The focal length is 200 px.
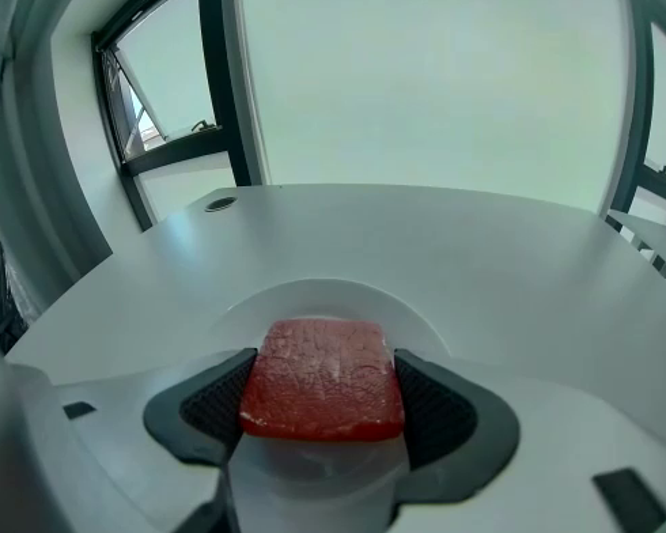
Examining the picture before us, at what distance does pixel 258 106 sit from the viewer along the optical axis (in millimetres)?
499

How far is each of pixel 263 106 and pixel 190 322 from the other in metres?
0.647

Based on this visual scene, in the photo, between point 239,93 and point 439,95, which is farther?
point 239,93

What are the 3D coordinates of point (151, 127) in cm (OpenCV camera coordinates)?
(-97.0, -72.7, 71.4)

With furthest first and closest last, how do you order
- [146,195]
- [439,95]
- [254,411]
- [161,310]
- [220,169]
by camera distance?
[146,195], [220,169], [439,95], [161,310], [254,411]

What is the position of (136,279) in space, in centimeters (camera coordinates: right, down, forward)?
(-22.3, 2.0, 17.9)

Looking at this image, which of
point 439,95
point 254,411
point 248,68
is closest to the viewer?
point 254,411

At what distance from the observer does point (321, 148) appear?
1.747ft

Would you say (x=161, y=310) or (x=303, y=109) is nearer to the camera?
(x=161, y=310)

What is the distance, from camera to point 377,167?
52.1 centimetres

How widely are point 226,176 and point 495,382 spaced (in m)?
0.802

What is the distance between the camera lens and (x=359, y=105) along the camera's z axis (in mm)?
428

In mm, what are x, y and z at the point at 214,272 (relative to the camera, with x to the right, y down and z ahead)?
(-120, 8, 190)

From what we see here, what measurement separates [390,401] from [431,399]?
17mm

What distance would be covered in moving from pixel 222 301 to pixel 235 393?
10.5 cm

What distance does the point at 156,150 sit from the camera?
2.104 ft

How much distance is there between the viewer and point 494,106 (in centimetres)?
32.5

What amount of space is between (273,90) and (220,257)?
558 mm

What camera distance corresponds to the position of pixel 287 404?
7.2 cm

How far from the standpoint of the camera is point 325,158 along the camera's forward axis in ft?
1.797

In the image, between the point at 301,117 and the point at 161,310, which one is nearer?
the point at 161,310

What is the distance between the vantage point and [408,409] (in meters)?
0.075

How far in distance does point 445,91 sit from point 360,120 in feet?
0.720
